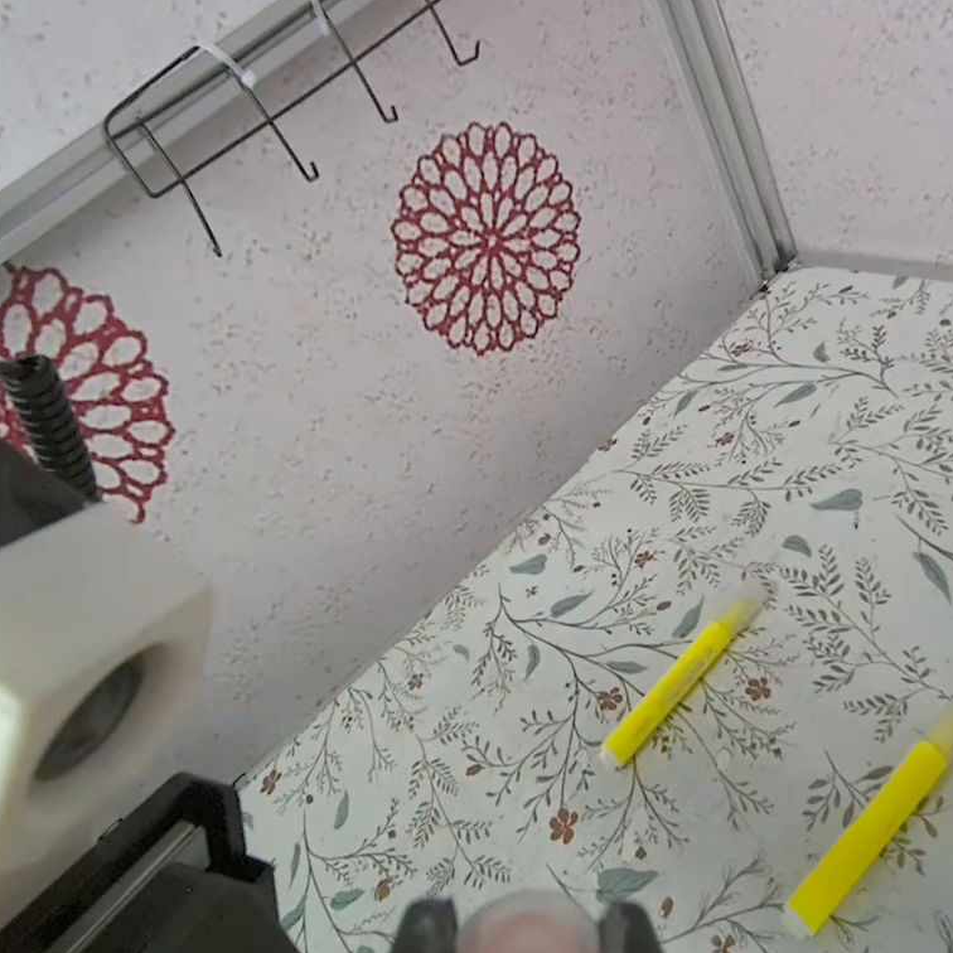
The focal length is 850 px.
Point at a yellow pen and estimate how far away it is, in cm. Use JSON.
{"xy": [649, 715], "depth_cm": 46.9}
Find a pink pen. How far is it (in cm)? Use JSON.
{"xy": [531, 935], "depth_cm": 8.4}
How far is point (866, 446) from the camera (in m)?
0.547
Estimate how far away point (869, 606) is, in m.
0.462
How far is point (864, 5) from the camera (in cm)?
59.5
